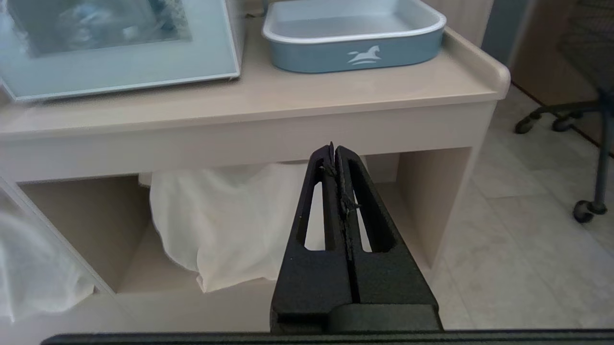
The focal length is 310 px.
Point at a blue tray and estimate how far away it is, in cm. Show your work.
Position in the image: (355, 46)
Endpoints: (264, 36), (442, 36)
Apparent span = 442 - 264 = 178 px
Actual span: about 31.9 cm
Distance from the camera = focal length * actual span / apparent span = 310 * 31.9 / 178 = 55.6 cm
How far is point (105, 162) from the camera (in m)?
0.51
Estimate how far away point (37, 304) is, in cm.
78.1
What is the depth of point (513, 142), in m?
1.74
